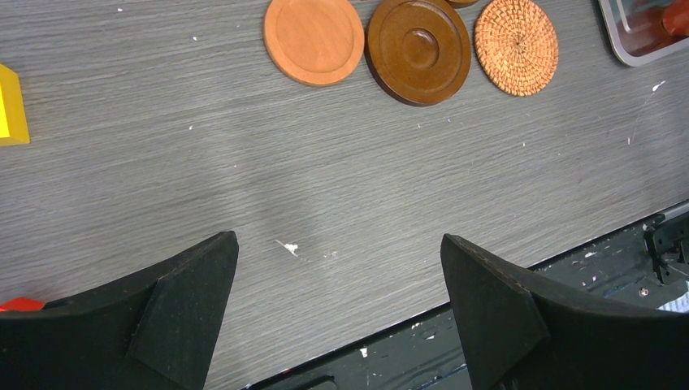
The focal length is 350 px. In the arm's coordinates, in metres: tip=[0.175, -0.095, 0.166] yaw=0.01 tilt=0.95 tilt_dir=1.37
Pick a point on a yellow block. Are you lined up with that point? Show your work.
Yellow block: at (10, 132)
Going straight down, the gripper lands at: (287, 224)
Error right in the image ≈ -0.184 m
Error up in the image ≈ 0.063 m
Image right, in the arm's axes = (cos(yaw), sin(yaw)) = (cos(0.01), sin(0.01)) = (1.000, 0.010)
Image up, in the arm's axes = (-sin(yaw), cos(yaw)) = (-0.010, 1.000)
Move = error right * image right + error up * image up = -0.184 * (1.000, 0.010) + 0.063 * (-0.010, 1.000) = (-0.185, 0.061) m
Goal = tip + move = (0.175, -0.095) + (-0.185, 0.061) = (-0.010, -0.034) m
Distance to move = sqrt((-0.185)^2 + 0.061^2) = 0.195 m
Lined up (within 0.02 m)? 0.195 >= 0.02, so no
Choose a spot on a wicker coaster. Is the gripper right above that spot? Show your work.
Wicker coaster: at (515, 38)
Going straight down, the gripper lands at: (287, 224)
Error right in the image ≈ 0.238 m
Error up in the image ≈ 0.195 m
Image right, in the arm's axes = (cos(yaw), sin(yaw)) = (cos(0.01), sin(0.01)) = (1.000, 0.010)
Image up, in the arm's axes = (-sin(yaw), cos(yaw)) = (-0.010, 1.000)
Move = error right * image right + error up * image up = 0.238 * (1.000, 0.010) + 0.195 * (-0.010, 1.000) = (0.236, 0.197) m
Goal = tip + move = (0.175, -0.095) + (0.236, 0.197) = (0.411, 0.102) m
Distance to move = sqrt(0.236^2 + 0.197^2) = 0.307 m
Lined up (within 0.02 m)? 0.307 >= 0.02, so no
